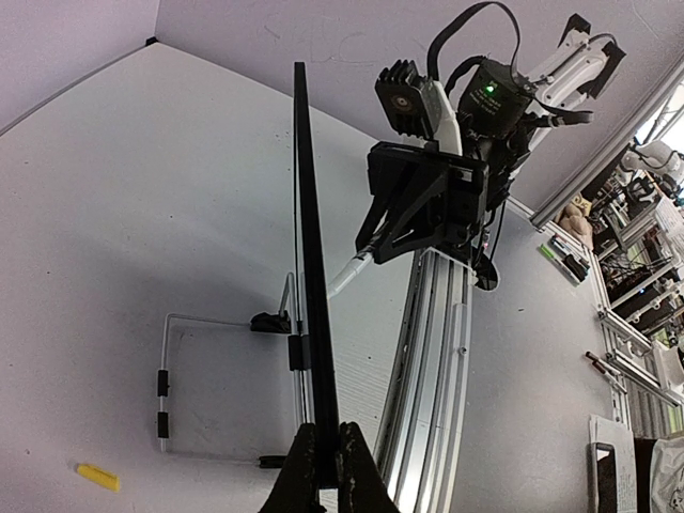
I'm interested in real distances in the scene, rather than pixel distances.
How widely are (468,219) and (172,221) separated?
0.363 m

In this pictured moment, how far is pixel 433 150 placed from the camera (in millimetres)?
268

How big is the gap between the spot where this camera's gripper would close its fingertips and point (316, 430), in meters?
0.018

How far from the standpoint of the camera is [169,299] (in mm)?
386

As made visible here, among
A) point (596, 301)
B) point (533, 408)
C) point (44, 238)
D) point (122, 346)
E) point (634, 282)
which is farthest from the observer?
point (634, 282)

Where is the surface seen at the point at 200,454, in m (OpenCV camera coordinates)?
(-0.129, 0.200, 0.301)

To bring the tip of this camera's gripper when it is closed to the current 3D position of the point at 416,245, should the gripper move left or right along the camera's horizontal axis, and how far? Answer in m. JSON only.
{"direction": "right", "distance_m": 0.063}

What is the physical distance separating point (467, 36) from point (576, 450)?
779mm

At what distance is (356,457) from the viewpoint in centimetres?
7.2

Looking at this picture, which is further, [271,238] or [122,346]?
[271,238]

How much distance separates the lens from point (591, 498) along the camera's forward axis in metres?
0.396

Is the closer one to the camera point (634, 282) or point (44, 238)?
point (44, 238)

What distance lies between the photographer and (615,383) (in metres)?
0.578

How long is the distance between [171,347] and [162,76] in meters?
0.560

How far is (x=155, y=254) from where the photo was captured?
41.0 cm

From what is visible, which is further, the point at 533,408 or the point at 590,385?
the point at 590,385

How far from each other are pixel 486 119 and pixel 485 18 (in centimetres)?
45.8

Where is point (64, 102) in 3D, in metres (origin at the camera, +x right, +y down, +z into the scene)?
(-0.481, -0.265, 0.493)

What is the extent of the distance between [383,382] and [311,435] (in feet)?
1.216

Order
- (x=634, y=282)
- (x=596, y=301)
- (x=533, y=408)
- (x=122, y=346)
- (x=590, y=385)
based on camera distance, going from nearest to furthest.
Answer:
1. (x=122, y=346)
2. (x=533, y=408)
3. (x=590, y=385)
4. (x=596, y=301)
5. (x=634, y=282)

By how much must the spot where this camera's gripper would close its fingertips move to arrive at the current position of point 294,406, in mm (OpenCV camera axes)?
(-42, 118, 274)

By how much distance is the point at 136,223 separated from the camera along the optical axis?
423mm

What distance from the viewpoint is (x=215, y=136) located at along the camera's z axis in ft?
1.886

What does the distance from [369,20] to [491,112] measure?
48.4 centimetres

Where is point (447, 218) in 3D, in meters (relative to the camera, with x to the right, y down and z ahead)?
(0.091, -0.025, 0.279)

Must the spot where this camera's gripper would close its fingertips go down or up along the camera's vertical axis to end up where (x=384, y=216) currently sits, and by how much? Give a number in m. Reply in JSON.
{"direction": "up", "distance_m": 0.076}

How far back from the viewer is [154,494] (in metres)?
0.260
